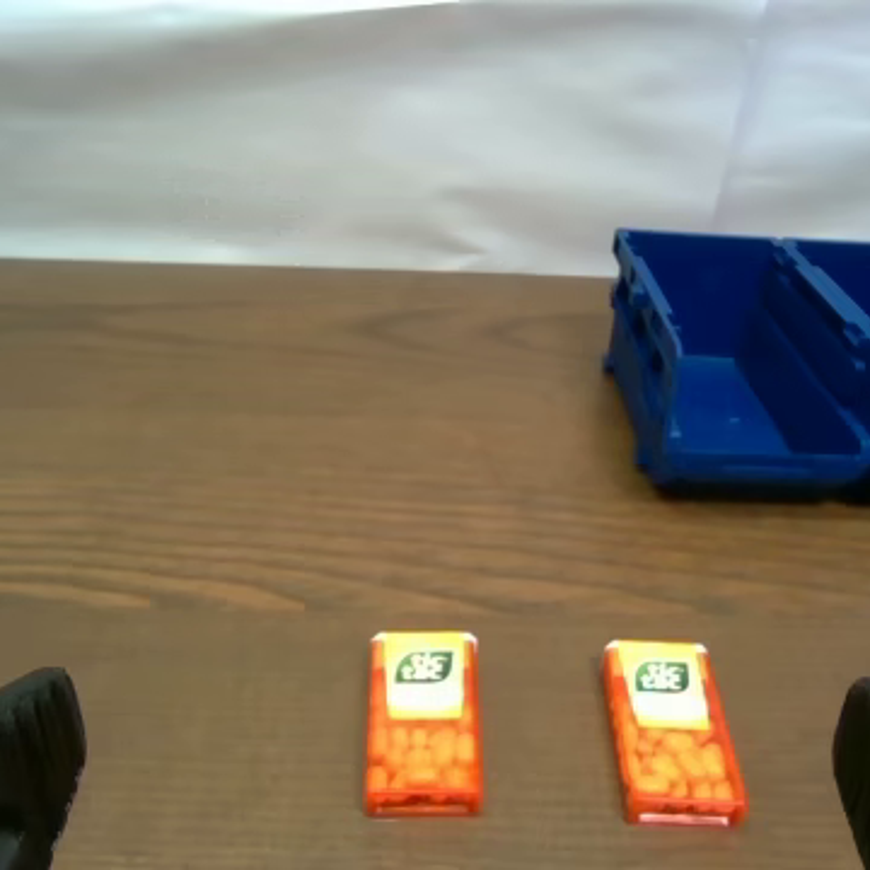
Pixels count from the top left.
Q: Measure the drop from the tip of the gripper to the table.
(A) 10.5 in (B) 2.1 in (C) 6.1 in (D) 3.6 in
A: (C)
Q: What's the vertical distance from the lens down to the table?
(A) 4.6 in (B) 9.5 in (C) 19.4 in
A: (B)
